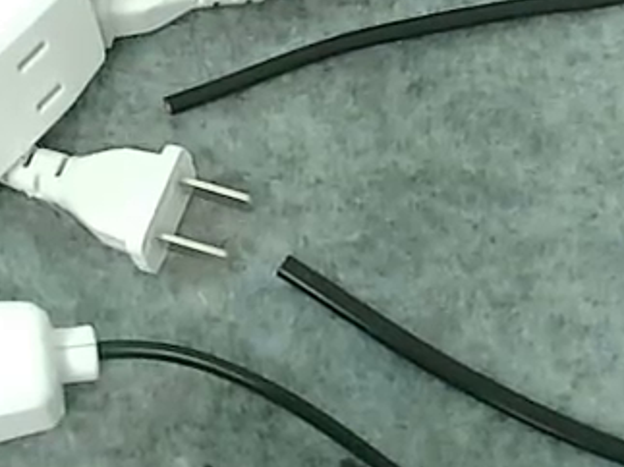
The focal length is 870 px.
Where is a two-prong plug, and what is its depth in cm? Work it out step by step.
Location: (130, 193)
Endpoints: (99, 241), (155, 153)
Span in the image = √((155 − 99)² + (241 − 153)²) = 104 px
Actual span ≈ 2.1 cm
Depth = focal length × actual span / span in the image = 870 × 2.1 / 104 = 17.6 cm
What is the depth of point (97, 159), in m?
0.177
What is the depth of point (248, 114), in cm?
19.5
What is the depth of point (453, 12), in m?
0.202
